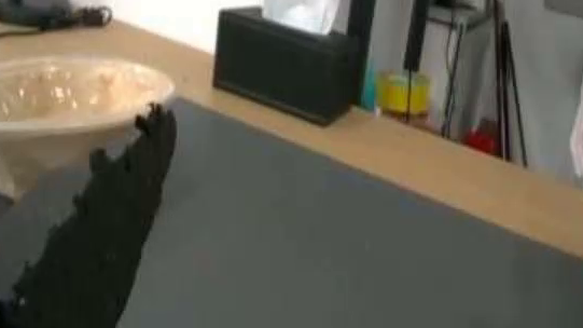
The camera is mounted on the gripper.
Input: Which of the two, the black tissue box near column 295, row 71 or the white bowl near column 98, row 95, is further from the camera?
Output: Probably the black tissue box.
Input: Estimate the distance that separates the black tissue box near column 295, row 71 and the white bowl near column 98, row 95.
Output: It comes to 30.5 cm.
